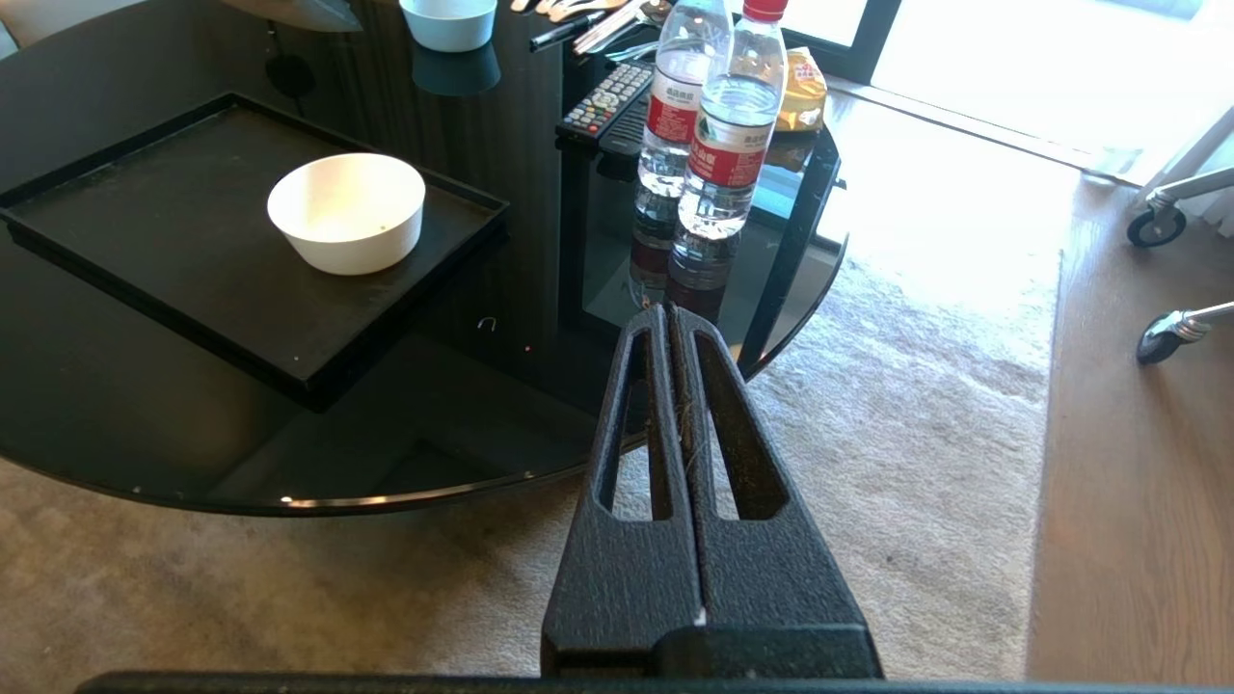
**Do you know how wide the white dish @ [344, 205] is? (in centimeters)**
12 cm wide.

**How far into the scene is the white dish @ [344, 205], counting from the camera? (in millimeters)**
542 mm or so.

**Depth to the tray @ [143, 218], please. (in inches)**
Roughly 21 in.

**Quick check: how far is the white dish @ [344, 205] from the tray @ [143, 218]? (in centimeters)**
I'd say 17 cm.

